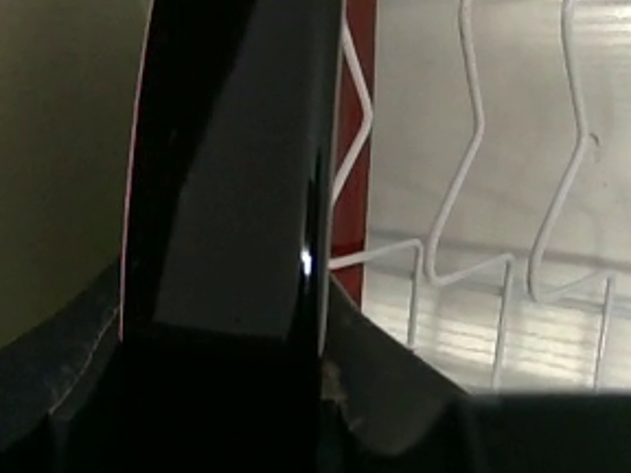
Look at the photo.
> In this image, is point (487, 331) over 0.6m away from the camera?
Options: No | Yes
No
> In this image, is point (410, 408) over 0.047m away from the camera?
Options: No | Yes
Yes
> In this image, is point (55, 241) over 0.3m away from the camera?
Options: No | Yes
No
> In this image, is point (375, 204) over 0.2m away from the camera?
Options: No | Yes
Yes
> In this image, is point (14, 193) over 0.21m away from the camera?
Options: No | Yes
No
